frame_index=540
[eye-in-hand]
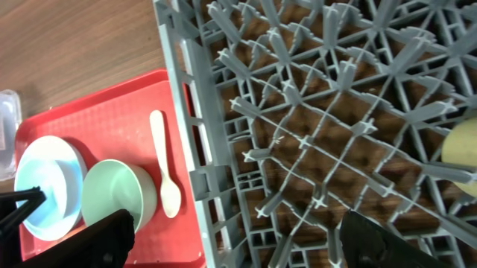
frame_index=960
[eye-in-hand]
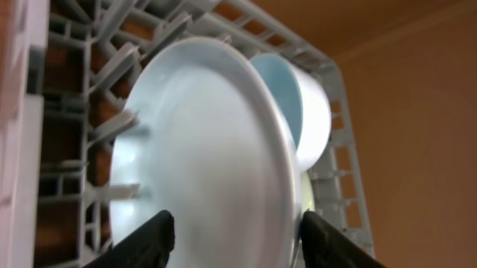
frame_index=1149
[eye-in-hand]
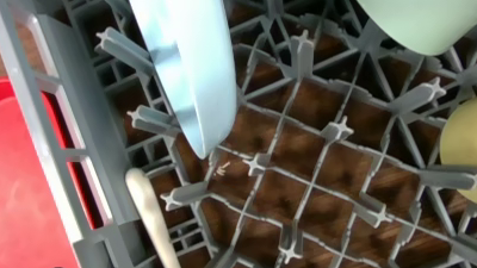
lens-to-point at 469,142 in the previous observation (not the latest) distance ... 0.434 meters
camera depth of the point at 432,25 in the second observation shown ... 0.505 meters
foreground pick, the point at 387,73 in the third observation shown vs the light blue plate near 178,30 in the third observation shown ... the light blue plate near 178,30 in the third observation shown
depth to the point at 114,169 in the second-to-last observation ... 0.206 meters
